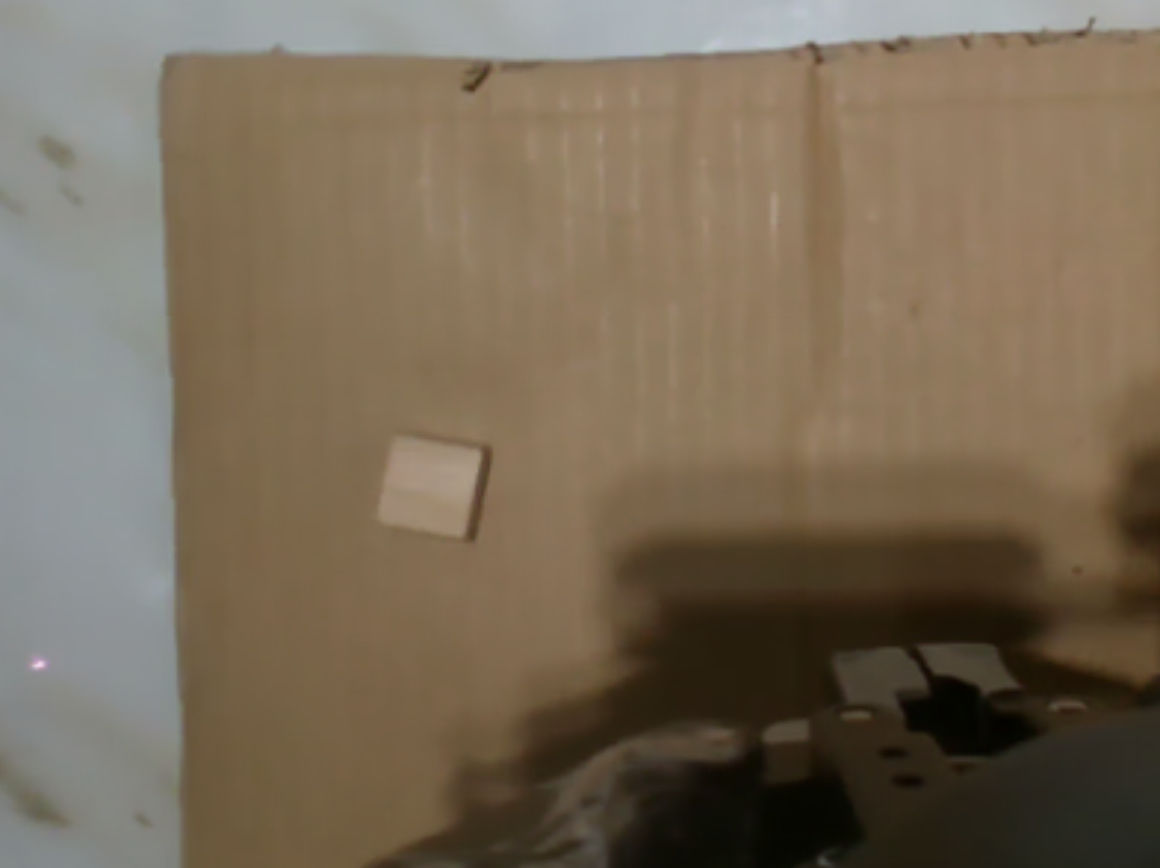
Question: Would you mind estimating how wide the small block at (438,467) is? Answer in centimeters.
Answer: 2.2

